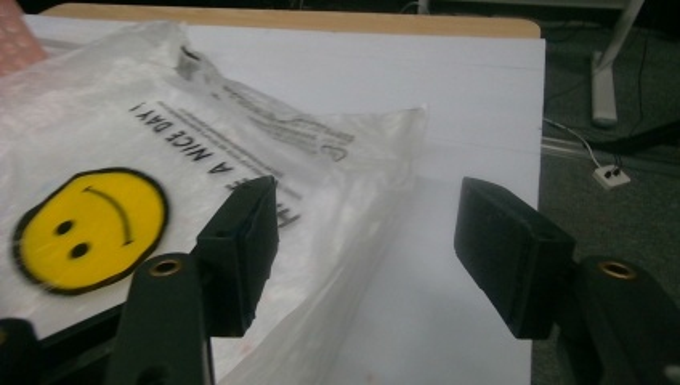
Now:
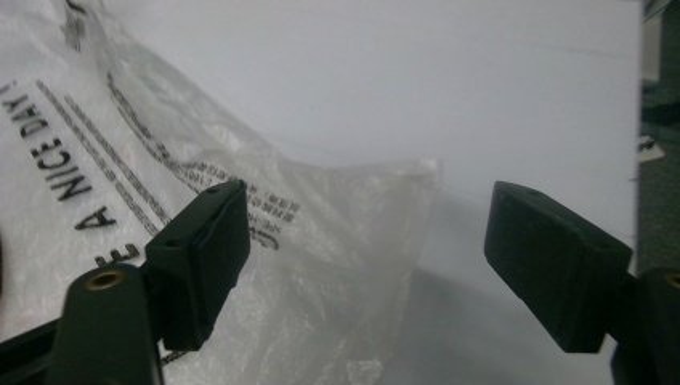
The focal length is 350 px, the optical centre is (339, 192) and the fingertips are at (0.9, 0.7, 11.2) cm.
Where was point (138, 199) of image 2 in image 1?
[244, 157]
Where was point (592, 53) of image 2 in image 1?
[516, 68]
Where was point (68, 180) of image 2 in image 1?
[195, 151]
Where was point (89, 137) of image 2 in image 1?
[202, 129]
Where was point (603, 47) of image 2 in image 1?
[523, 65]
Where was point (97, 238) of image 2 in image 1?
[223, 176]
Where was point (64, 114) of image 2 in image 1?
[182, 118]
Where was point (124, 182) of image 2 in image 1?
[233, 149]
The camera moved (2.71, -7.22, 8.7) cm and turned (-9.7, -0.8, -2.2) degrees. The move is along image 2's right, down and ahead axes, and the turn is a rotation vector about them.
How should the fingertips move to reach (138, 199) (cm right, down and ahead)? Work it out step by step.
In image 1: (244, 157)
Lens distortion: small
With the camera's turn undone = (244, 157) rotated by (9.7, 0.8, 2.2) degrees = (249, 92)
Disparity in x = 249 - 138 = 111 px
Pixels from centre = 249 - 339 = -90 px
Depth = (focal length * move right - pixels from centre * move ahead) / disparity = (350 * 2.71 - (-90) * 8.7) / 111 = (948.5 - (-783)) / 111 = 1731.5 / 111 = 15.6 cm
Right of the camera = (x - centre x) * depth / focal length = (138 - 339) * 15.6 / 350 = -9.0 cm
Down from the camera = (y - centre y) * depth / focal length = (199 - 192) * 15.6 / 350 = 0.3 cm
Offset = (right, down, depth) - fingertips = (-9.0, 0.3, 15.6) - (0.9, 0.7, 11.2) = (-9.9, -0.4, 4.4) cm
Between the fingers? no
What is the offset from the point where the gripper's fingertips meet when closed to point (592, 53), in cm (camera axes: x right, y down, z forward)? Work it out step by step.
In image 1: (516, 68)
Lens distortion: small
With the camera's turn undone = (516, 68) rotated by (9.7, 0.8, 2.2) degrees = (543, 3)
Disparity in y = 3 - 53 = -50 px
Pixels from centre = 3 - 192 = -189 px
Depth = (focal length * move down - pixels from centre * move ahead) / disparity = (350 * (-7.22) - (-189) * 8.7) / (-50) = (-2527 - (-1644.3)) / (-50) = -882.7 / (-50) = 17.7 cm
Right of the camera = (x - centre x) * depth / focal length = (592 - 339) * 17.7 / 350 = 12.8 cm
Down from the camera = (y - centre y) * depth / focal length = (53 - 192) * 17.7 / 350 = -7.0 cm
Offset = (right, down, depth) - fingertips = (12.8, -7.0, 17.7) - (0.9, 0.7, 11.2) = (11.9, -7.7, 6.5) cm
Between the fingers? no
